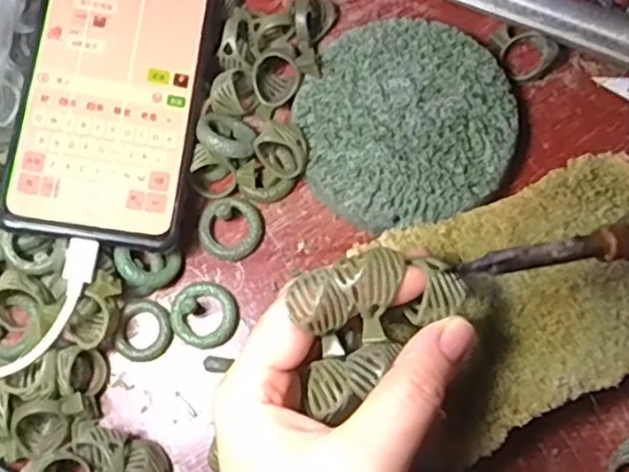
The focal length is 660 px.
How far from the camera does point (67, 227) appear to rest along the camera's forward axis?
28.3 cm

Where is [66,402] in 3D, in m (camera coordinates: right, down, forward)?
(-0.107, 0.071, 0.285)

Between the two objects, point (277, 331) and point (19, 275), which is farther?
point (19, 275)

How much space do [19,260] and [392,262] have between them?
173 millimetres

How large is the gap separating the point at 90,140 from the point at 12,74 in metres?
0.051

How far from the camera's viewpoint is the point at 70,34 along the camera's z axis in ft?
0.984

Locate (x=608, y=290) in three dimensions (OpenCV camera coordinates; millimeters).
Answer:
(119, 22, 269)

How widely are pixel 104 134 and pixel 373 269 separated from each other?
0.466ft

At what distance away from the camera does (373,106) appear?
30.9 cm

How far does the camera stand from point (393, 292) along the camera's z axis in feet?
0.752

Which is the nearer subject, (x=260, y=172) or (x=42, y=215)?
(x=42, y=215)

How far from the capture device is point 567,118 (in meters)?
0.334

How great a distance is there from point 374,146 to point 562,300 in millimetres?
105

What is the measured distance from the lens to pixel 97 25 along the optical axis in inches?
11.93

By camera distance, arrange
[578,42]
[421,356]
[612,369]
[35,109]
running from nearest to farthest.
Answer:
[421,356] → [612,369] → [35,109] → [578,42]

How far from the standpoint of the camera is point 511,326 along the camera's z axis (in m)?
0.266

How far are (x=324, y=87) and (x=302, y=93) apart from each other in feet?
0.034

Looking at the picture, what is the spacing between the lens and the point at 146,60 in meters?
0.303

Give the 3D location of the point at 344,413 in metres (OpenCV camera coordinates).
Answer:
(0.010, 0.061, 0.227)

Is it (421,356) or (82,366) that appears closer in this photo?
(421,356)

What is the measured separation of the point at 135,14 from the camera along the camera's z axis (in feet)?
1.009

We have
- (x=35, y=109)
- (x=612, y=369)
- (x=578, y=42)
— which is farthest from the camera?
(x=578, y=42)

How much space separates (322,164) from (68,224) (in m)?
0.115
